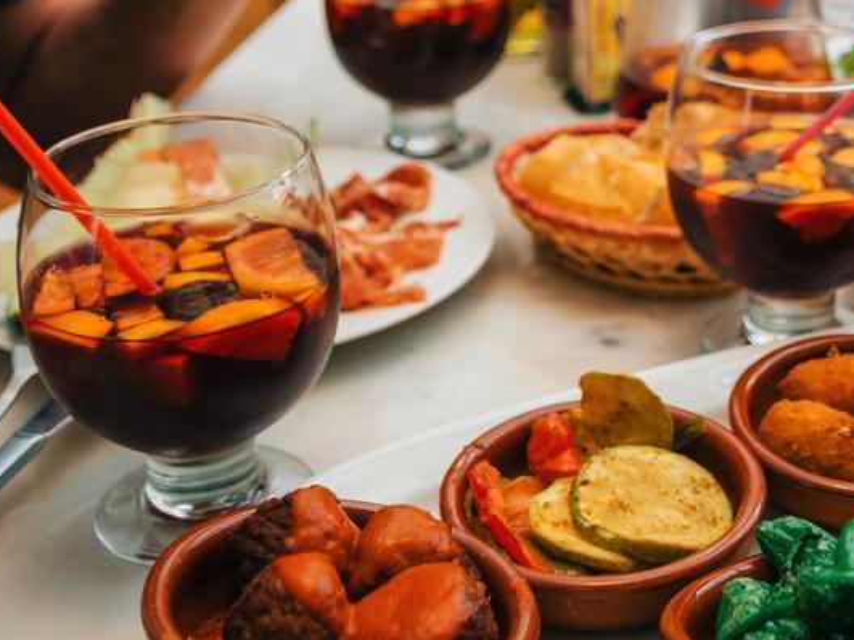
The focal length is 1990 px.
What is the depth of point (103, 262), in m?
0.649
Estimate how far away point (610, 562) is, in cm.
60.9
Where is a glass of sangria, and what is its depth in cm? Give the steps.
Pixel: (195, 314)
Opposite edges: (153, 558), (195, 113)
Size in the image = sqrt((195 - 153)**2 + (558 - 113)**2) = 447 px
True size ~ 14.6 cm
Depth = focal length * true size / size in the image = 1990 * 14.6 / 447 = 65.0 cm
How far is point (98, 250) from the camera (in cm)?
64.5
